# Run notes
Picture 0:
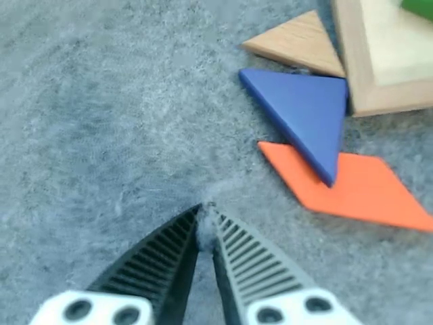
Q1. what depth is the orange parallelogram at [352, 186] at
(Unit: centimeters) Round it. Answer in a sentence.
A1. The camera is separated from the orange parallelogram at [352, 186] by 12 centimeters.

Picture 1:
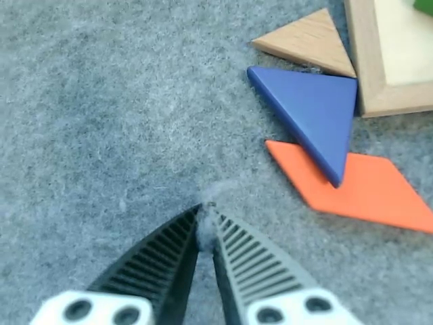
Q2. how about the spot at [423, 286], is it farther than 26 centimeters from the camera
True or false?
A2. False.

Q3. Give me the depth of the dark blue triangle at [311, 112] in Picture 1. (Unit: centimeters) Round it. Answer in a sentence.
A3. The range from the camera to the dark blue triangle at [311, 112] in Picture 1 is 12 centimeters.

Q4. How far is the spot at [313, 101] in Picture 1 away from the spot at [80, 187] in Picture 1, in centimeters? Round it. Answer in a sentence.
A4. Going straight from the spot at [313, 101] in Picture 1 to the spot at [80, 187] in Picture 1 covers 12 centimeters.

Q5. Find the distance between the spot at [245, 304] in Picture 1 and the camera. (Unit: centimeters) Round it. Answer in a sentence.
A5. The distance between the lens and the spot at [245, 304] in Picture 1 is 8 centimeters.

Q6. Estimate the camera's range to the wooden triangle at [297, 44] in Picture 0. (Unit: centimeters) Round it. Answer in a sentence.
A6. Seen from the camera, the wooden triangle at [297, 44] in Picture 0 lies at a depth of 13 centimeters.

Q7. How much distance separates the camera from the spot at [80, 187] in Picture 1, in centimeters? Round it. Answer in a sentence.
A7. The distance from the camera to the spot at [80, 187] in Picture 1 is 16 centimeters.

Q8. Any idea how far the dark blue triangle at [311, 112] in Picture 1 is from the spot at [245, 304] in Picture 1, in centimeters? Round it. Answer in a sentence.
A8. A string stretched from the dark blue triangle at [311, 112] in Picture 1 to the spot at [245, 304] in Picture 1 would measure 8 centimeters.

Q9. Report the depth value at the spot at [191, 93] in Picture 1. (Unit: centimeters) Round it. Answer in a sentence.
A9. The spot at [191, 93] in Picture 1 appears at a camera distance of 15 centimeters.

